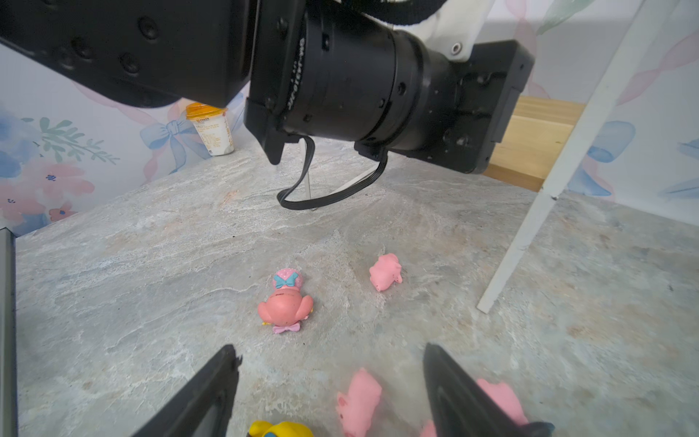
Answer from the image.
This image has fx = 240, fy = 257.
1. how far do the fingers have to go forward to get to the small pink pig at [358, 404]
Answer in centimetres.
5 cm
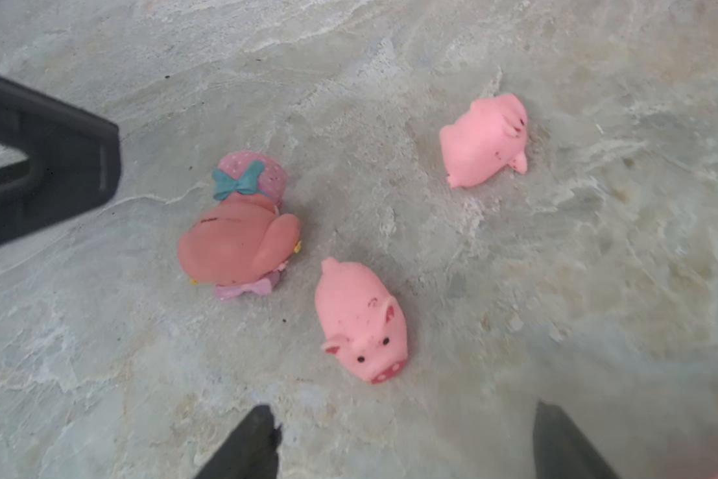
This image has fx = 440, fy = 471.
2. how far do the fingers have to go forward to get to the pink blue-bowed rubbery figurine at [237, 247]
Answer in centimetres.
10 cm
